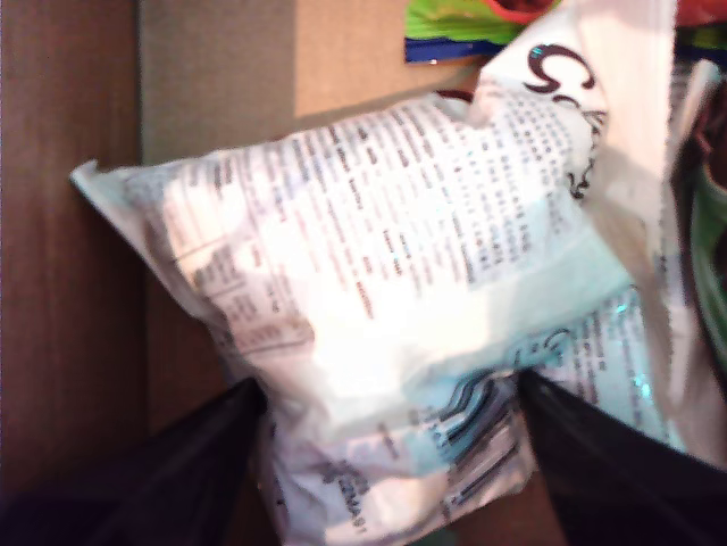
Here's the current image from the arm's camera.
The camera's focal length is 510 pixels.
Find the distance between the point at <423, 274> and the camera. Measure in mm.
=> 100
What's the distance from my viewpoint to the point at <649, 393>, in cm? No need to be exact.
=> 12
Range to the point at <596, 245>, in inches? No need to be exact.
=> 4
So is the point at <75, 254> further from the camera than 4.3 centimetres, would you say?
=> Yes.
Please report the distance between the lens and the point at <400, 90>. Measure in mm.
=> 128
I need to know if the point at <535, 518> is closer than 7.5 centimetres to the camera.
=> No.
